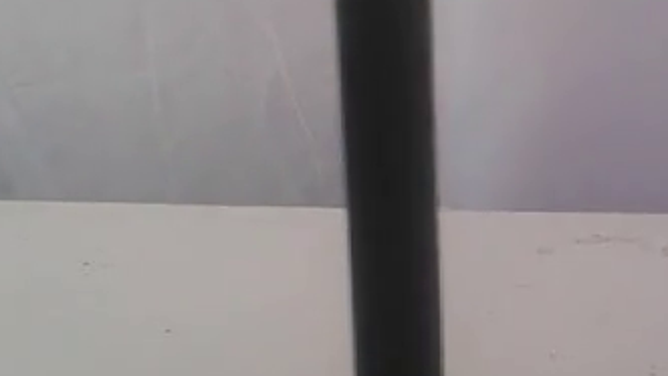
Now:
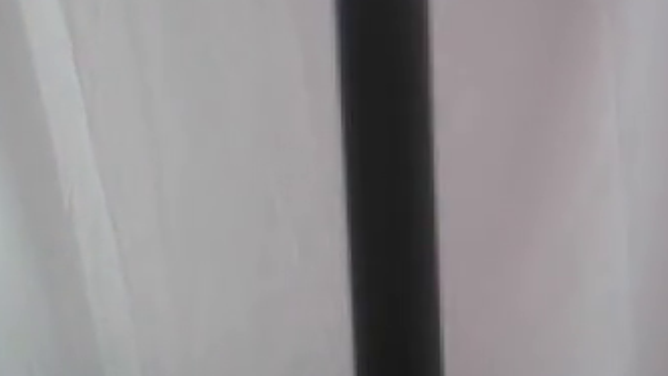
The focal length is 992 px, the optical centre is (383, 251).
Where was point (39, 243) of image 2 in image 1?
out of view
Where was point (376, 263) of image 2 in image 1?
moved
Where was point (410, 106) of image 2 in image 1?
moved
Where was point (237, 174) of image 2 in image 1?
out of view
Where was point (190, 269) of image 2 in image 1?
out of view
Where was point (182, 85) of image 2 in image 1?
out of view
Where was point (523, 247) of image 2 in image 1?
out of view
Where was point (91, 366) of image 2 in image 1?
out of view
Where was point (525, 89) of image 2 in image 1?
out of view
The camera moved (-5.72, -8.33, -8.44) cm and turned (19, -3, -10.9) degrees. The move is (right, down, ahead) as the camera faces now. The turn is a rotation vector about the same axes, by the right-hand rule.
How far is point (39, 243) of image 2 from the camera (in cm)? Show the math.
Same point in image 1: out of view, so can't triangulate
Estimated depth ~ 109.6 cm
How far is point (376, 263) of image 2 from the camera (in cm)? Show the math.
Same point in image 1: it moved, so can't triangulate
Estimated depth ~ 9.8 cm
